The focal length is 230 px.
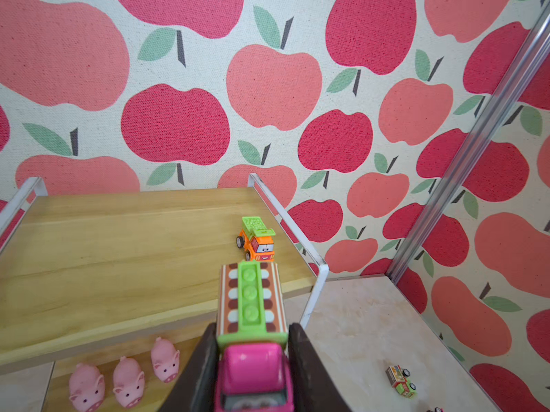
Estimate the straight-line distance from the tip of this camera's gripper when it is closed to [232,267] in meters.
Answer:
0.026

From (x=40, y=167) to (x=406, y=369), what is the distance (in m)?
0.803

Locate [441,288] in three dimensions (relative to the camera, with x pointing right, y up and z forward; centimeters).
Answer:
(47.5, -22.1, 72.0)

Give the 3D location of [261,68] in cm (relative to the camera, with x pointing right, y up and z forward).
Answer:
(-2.6, 22.8, 40.4)

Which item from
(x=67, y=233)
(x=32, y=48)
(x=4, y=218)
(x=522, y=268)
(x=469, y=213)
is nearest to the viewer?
(x=4, y=218)

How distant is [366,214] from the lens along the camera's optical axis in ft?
2.239

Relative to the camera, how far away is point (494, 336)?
61.1 centimetres

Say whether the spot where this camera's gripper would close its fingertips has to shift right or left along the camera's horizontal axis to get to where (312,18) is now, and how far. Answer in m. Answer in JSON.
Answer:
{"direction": "right", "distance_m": 0.072}

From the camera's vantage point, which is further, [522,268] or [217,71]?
[522,268]

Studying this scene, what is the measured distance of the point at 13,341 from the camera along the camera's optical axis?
0.143 m

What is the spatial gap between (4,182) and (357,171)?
699 mm

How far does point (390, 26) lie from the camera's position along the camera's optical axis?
44.2cm

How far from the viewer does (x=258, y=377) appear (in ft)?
0.252

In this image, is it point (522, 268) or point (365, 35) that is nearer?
point (365, 35)

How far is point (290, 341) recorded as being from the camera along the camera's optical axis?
3.36 inches

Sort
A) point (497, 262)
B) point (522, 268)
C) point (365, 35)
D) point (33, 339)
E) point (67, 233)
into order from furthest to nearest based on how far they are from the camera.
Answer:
point (497, 262) → point (522, 268) → point (365, 35) → point (67, 233) → point (33, 339)

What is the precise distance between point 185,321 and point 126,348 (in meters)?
0.201

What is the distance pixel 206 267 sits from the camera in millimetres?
233

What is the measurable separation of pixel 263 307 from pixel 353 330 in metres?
0.626

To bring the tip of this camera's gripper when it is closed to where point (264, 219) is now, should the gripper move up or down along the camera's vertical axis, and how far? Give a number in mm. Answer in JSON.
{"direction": "up", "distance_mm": 32}

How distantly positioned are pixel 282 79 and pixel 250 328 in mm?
432

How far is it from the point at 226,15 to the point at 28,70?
29.6cm

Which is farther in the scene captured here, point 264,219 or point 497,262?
point 497,262

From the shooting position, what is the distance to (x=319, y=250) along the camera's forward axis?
0.699m

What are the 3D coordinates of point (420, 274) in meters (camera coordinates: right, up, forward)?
(0.452, -0.200, 0.780)

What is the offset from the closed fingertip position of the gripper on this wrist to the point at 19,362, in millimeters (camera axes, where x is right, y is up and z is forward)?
(-159, -48, 44)

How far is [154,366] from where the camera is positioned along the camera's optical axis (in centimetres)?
28.0
